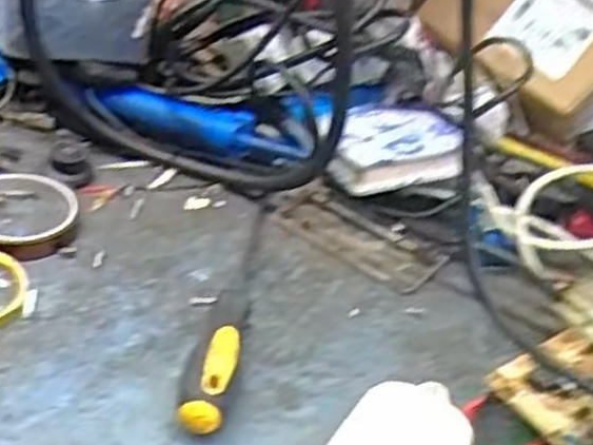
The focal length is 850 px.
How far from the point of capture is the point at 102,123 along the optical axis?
69.6 centimetres

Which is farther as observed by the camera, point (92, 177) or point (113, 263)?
point (92, 177)

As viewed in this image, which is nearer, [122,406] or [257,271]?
[122,406]

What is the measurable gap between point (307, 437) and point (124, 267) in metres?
0.183

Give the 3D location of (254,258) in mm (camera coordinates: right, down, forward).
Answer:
(-31, 26, 619)

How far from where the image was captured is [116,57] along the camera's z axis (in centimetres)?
71.1

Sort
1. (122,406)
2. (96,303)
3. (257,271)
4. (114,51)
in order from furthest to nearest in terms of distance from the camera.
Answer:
(114,51), (257,271), (96,303), (122,406)

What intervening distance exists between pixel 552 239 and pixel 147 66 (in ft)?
1.192

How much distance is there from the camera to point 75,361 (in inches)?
19.80

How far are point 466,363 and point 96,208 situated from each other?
28.9cm

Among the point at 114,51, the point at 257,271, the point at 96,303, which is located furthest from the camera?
the point at 114,51

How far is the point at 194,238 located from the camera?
2.063 ft

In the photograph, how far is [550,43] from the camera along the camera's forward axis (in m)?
0.779

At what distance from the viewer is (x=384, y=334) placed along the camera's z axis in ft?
1.888

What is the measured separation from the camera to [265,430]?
48.4 cm

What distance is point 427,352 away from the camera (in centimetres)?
57.0

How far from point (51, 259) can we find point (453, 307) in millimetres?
282

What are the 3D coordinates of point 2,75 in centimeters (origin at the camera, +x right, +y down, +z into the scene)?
(-27.2, -13.7, 76.5)

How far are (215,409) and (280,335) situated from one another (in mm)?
112

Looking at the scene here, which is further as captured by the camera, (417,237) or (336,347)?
(417,237)

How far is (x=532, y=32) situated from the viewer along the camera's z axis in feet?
2.566

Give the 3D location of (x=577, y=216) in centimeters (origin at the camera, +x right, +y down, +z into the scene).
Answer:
(21.6, -0.5, 69.0)

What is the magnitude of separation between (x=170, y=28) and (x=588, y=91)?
1.208 feet
